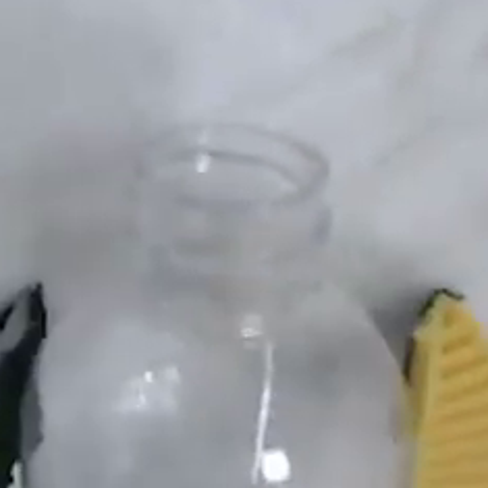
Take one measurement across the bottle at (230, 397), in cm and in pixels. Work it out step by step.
Actual size ≈ 4.1 cm
Edges: (34, 397), (397, 397)
Size in the image = 397 - 34 = 363 px
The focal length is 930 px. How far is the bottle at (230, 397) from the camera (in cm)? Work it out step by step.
Depth = focal length · actual size / size in the image = 930 · 4.1 / 363 = 10.5 cm
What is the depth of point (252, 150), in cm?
11.4
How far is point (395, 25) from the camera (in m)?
0.108
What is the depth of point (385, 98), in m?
0.111
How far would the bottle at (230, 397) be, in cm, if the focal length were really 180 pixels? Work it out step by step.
Depth = focal length · actual size / size in the image = 180 · 4.1 / 363 = 2.0 cm
